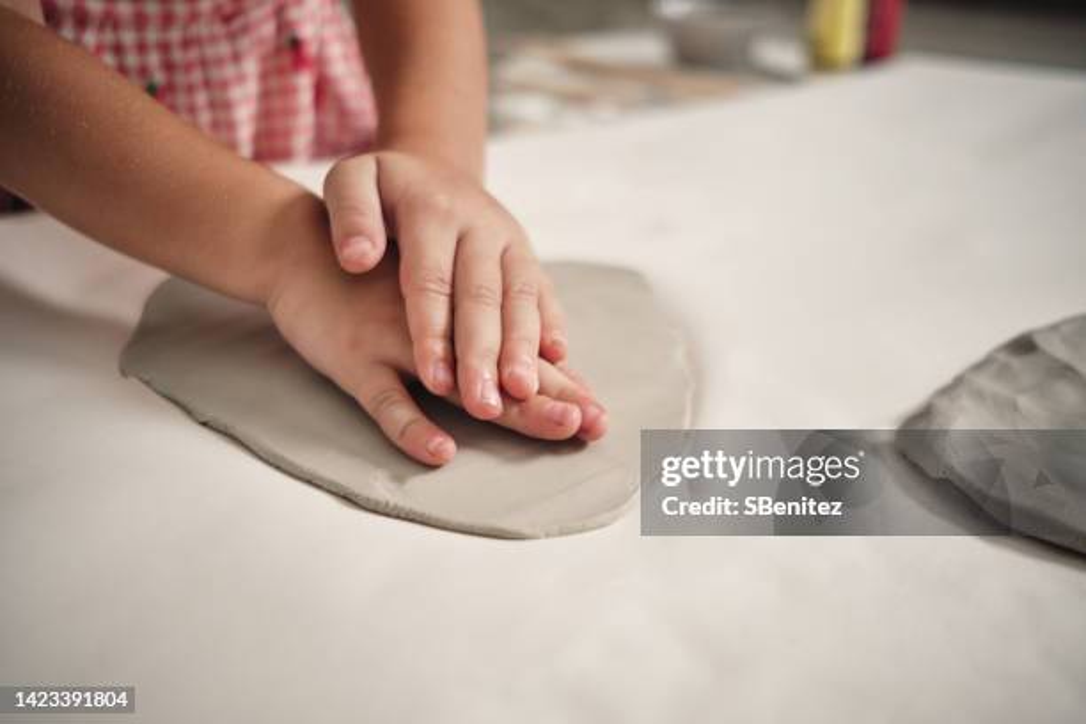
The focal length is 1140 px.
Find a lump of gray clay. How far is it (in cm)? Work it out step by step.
Location: (488, 456)
Edges: (121, 366), (685, 424)
Apparent size = sqrt((685 - 121)^2 + (424 - 366)^2) = 567 px
True size: about 21.5 cm
Depth = focal length * true size / apparent size = 1140 * 21.5 / 567 = 43.2 cm
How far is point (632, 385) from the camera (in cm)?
45.0
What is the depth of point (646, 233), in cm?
61.2
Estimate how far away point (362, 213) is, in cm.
42.7
